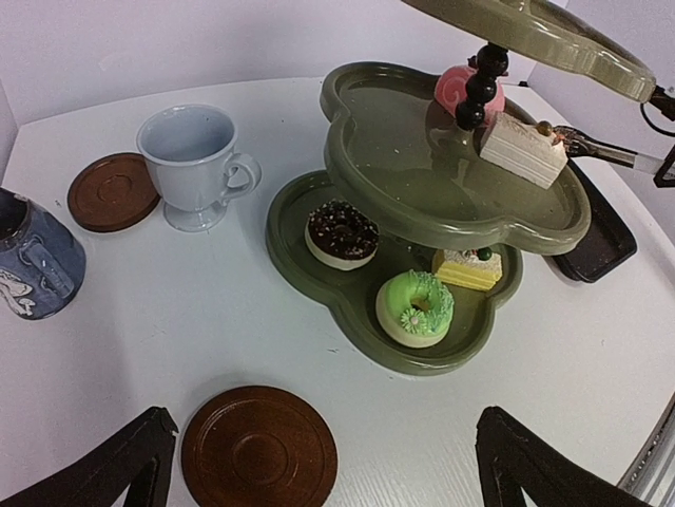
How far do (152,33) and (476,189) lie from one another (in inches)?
18.45

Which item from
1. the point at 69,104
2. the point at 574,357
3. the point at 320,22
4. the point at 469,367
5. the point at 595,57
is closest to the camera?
the point at 595,57

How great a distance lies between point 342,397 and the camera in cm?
26.3

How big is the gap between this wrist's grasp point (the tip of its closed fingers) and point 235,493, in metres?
0.166

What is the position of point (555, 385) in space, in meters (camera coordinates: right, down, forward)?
(0.234, 0.140, 0.296)

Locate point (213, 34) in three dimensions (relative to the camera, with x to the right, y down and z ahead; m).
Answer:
(-0.166, -0.314, 0.447)

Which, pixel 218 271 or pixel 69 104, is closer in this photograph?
pixel 218 271

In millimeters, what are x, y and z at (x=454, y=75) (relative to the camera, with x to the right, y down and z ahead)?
(111, -150, 275)

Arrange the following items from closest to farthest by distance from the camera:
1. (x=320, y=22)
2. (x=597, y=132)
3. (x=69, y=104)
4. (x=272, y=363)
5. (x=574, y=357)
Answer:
(x=272, y=363), (x=574, y=357), (x=69, y=104), (x=320, y=22), (x=597, y=132)

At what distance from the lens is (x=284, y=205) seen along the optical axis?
0.354m

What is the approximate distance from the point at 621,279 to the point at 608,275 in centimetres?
3.7

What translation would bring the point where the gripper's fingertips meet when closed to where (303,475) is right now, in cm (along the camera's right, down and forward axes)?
(-1.6, 10.6, 12.2)

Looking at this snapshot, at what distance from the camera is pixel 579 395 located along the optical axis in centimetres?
29.3

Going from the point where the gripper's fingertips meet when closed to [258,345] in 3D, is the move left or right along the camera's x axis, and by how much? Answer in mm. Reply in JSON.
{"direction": "left", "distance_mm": 54}

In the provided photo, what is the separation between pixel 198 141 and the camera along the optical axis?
0.310 m

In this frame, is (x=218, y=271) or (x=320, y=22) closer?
(x=218, y=271)

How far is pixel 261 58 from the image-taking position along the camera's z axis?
1.687 ft

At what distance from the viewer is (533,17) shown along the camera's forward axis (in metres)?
0.111

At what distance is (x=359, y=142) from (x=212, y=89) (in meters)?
0.353

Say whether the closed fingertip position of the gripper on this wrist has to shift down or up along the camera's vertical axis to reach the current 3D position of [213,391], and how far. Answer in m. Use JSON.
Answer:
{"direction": "down", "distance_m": 0.056}

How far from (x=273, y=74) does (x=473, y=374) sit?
20.65 inches

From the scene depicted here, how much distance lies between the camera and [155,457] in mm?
80

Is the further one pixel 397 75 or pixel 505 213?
pixel 397 75

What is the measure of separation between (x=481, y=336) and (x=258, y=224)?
0.782ft

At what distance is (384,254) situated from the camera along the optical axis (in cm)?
35.0

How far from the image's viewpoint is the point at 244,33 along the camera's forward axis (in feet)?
1.530

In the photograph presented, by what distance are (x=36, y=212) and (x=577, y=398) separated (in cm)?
53.1
